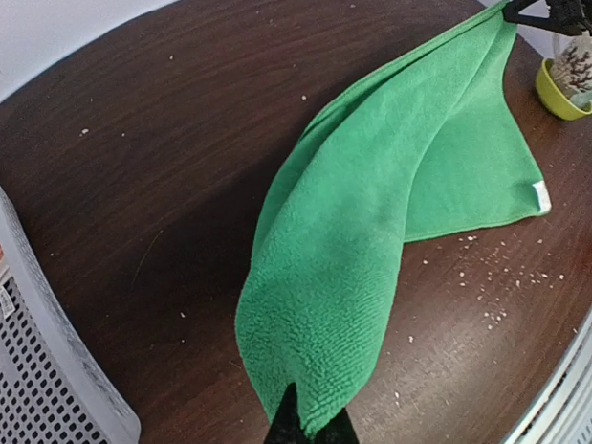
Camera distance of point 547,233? 30.4 centimetres
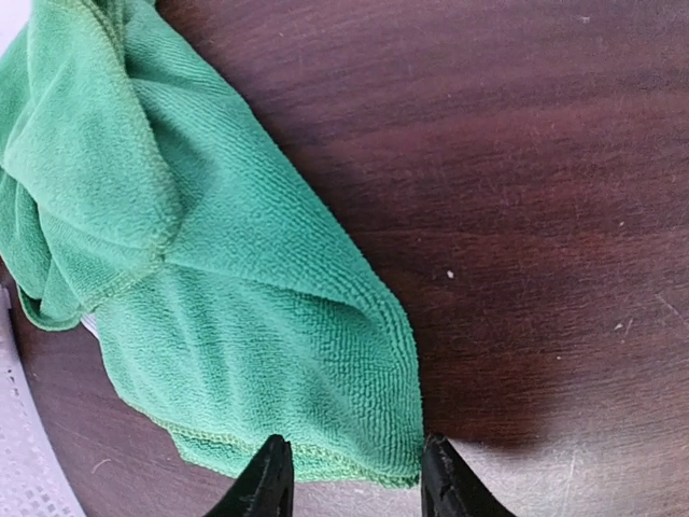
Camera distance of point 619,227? 7.7 centimetres
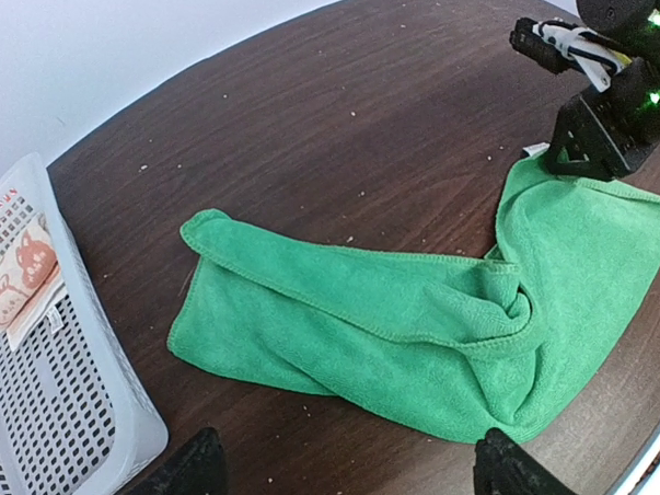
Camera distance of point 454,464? 20.4 centimetres
